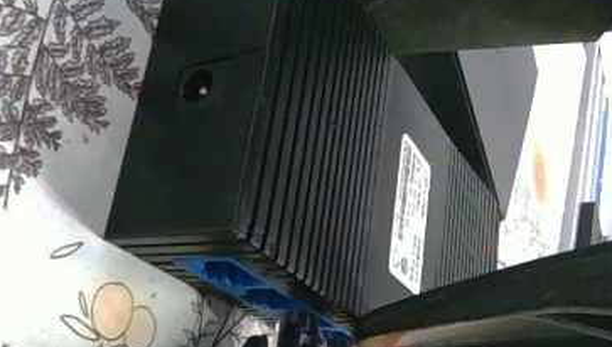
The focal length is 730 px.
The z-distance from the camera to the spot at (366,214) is 0.150 m.
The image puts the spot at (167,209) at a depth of 0.119 m.
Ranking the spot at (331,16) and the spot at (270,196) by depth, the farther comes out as the spot at (331,16).
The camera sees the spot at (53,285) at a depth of 0.111 m.
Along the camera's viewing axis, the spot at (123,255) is 0.126 m out.
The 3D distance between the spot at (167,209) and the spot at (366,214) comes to 0.047 m.
